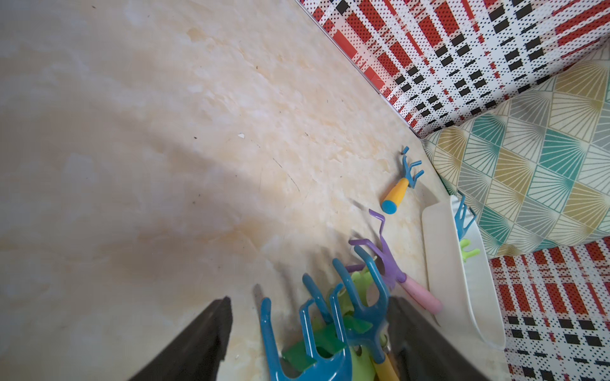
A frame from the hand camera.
Input: I want to know the distance between the gripper fingertips and the yellow handle located at (384, 369). Give it in centimetres.
Output: 19.8
